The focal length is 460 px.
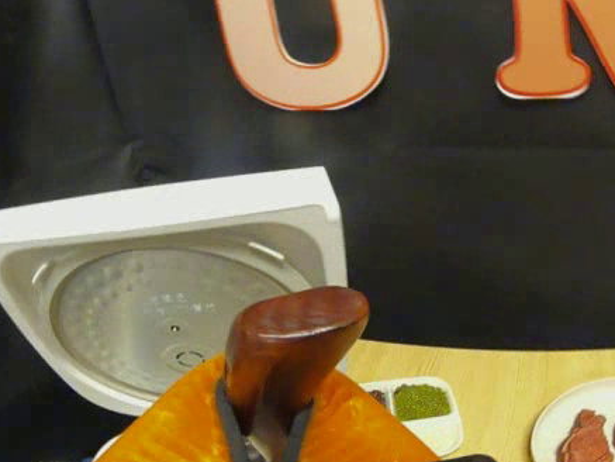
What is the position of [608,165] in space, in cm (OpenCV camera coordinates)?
(38.6, -7.2, 47.5)

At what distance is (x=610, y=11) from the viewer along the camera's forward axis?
1.227 ft

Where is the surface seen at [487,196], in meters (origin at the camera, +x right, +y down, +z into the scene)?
(0.244, -0.044, 0.573)

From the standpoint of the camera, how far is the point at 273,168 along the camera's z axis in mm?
707

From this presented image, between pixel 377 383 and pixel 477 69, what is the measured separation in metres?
0.47

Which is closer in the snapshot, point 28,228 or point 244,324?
point 244,324

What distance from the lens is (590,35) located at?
402 mm

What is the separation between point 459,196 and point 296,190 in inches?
16.92

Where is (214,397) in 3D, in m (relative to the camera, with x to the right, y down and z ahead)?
(-0.024, 0.055, 0.119)

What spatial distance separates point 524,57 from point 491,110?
3.44 inches

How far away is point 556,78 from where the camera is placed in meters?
0.45

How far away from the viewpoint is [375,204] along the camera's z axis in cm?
65.9

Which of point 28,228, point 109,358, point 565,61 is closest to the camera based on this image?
point 28,228

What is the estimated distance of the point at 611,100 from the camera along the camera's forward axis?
17.03 inches

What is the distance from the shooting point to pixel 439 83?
1.706 feet

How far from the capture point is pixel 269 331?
0.10m

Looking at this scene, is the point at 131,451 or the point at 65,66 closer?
the point at 131,451

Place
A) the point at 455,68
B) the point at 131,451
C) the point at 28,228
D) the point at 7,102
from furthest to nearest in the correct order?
the point at 7,102 > the point at 455,68 > the point at 28,228 > the point at 131,451

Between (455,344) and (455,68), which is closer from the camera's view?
(455,68)

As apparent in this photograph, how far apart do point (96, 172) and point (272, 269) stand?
627 millimetres

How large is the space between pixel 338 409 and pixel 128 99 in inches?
30.48

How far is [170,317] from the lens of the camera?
25.6cm

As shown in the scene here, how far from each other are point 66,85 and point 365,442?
2.539 ft
